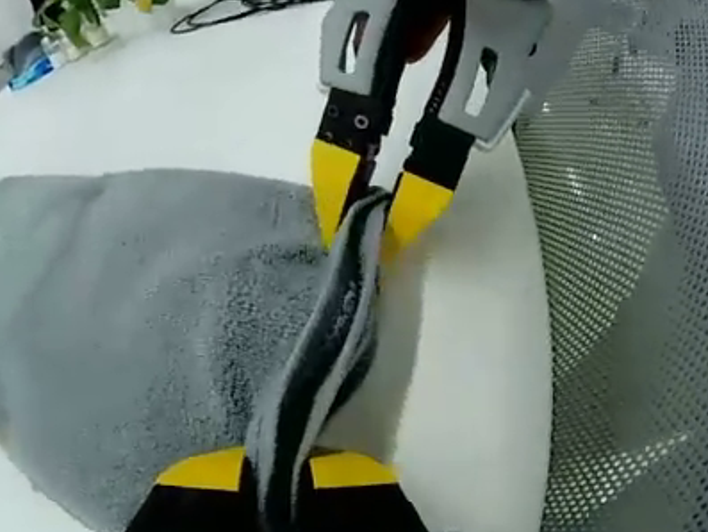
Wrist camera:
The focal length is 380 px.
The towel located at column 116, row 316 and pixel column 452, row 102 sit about 16.3 centimeters from each other.
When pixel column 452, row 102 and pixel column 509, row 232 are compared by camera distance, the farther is pixel column 509, row 232.
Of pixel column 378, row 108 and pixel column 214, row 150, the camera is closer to pixel column 378, row 108.
